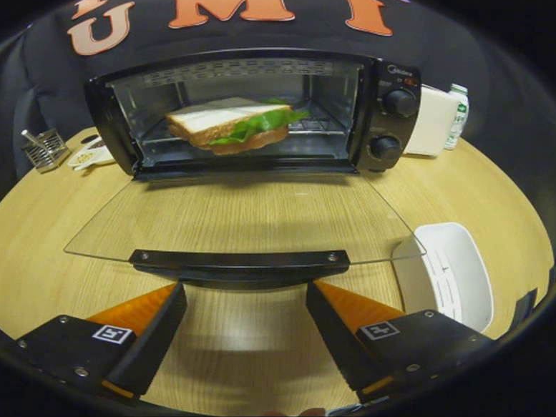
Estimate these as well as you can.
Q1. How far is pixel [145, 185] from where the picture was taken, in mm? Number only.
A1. 295

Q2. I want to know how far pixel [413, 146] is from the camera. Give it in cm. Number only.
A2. 34.0

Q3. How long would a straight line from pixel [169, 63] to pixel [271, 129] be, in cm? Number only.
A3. 13.4

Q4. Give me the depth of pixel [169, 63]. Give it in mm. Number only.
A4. 171

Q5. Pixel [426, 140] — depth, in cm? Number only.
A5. 32.9

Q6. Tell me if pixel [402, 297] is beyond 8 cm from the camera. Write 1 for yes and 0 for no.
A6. 1

